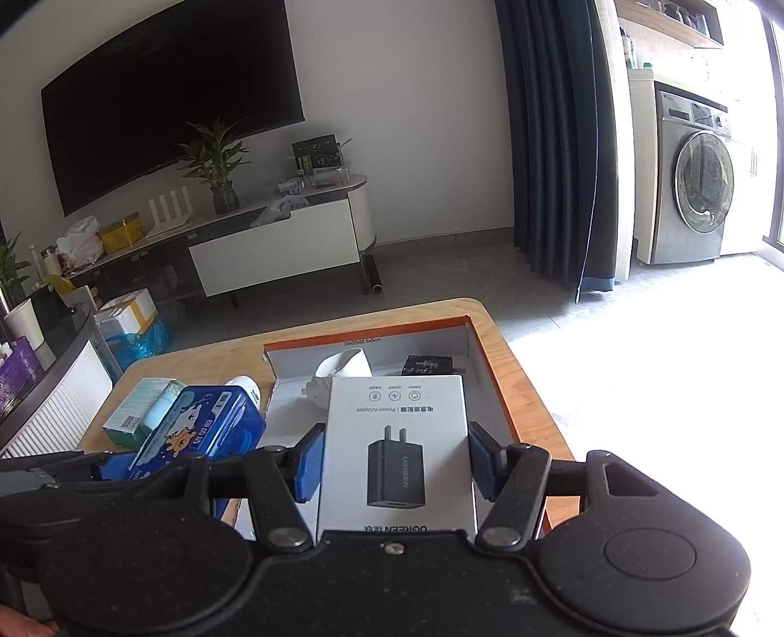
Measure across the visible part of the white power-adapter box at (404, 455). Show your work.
Real size ~ 4.7 cm
Edges: (324, 455), (469, 456)
Size in the image = sqrt((469 - 324)**2 + (456 - 455)**2) = 145 px
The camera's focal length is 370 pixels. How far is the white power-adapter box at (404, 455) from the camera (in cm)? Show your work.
Distance from the camera = focal length * real size / size in the image = 370 * 4.7 / 145 = 12.0 cm
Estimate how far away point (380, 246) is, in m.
1.66
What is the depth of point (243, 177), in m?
1.38
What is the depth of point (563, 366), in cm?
92.7
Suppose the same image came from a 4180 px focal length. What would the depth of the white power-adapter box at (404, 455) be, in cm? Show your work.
Distance from the camera = focal length * real size / size in the image = 4180 * 4.7 / 145 = 135.5 cm
